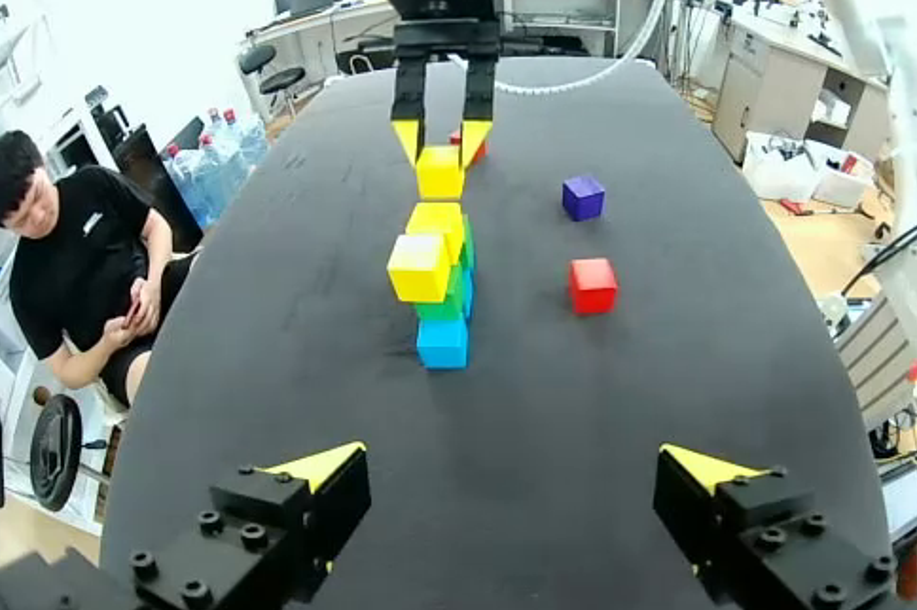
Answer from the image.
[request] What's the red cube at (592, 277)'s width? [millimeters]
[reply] 35
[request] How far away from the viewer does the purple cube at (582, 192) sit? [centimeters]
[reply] 36.0
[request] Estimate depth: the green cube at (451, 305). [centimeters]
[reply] 26.2
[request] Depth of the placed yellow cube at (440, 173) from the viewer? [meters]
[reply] 0.272
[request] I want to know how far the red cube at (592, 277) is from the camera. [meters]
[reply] 0.295
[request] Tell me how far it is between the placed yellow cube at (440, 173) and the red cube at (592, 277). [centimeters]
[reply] 13.5
